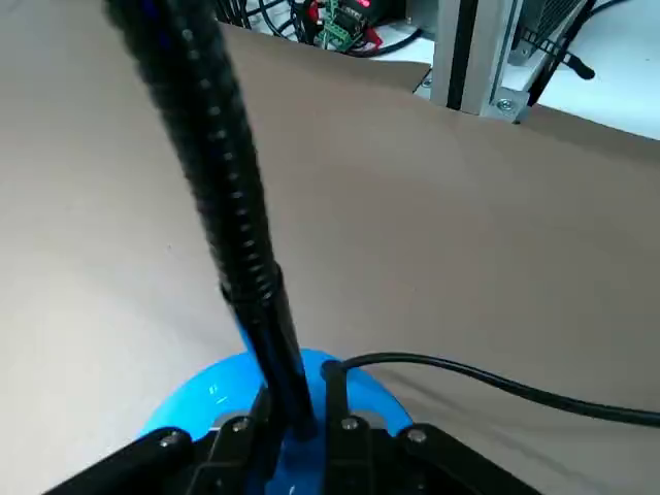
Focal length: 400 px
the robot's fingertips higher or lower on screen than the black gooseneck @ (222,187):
lower
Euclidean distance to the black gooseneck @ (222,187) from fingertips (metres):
0.12
